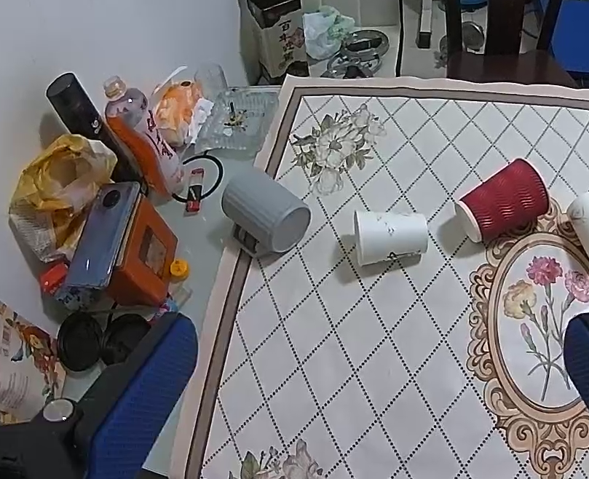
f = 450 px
In camera coordinates, the spot at pixel (93, 9) has a depth of 61 centimeters.
The image puts the spot at pixel (108, 427) at a depth of 8 centimeters.
The spot at pixel (520, 25) sits 111 centimeters from the camera.
The distance between the lens and the spot at pixel (20, 384) is 50 centimeters.
Ranking the spot at pixel (253, 382) and the spot at pixel (354, 11) by depth, the farther comes out as the spot at pixel (354, 11).
Relative to the camera, the spot at pixel (542, 170) sits at a depth of 60 centimeters.
The spot at pixel (354, 11) lies at a distance from the spot at pixel (20, 384) of about 139 centimeters.
